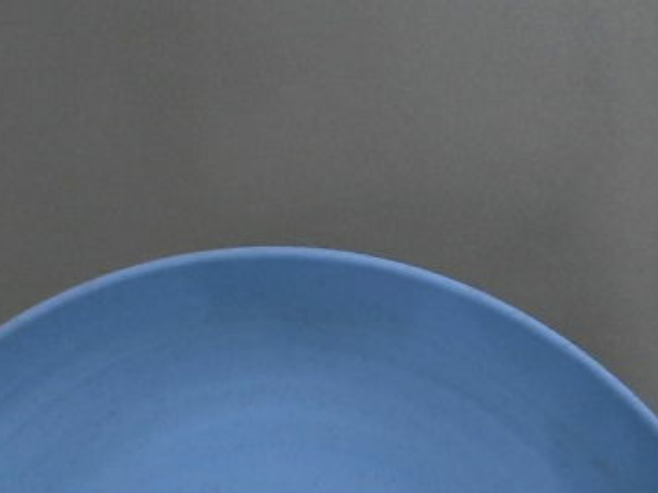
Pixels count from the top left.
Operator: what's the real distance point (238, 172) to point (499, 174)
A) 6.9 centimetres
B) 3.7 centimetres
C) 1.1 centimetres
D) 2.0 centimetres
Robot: A
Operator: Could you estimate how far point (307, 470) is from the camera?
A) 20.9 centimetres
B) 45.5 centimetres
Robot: A
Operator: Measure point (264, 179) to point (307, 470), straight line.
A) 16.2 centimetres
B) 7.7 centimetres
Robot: B
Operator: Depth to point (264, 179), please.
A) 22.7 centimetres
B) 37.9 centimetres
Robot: A
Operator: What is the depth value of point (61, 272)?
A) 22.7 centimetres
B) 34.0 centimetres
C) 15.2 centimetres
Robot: A
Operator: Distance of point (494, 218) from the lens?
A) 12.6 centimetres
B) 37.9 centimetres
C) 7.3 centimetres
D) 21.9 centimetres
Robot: D
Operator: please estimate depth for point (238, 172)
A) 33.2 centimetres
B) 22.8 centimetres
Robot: B
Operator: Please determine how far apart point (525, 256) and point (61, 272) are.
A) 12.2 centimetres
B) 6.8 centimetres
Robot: A
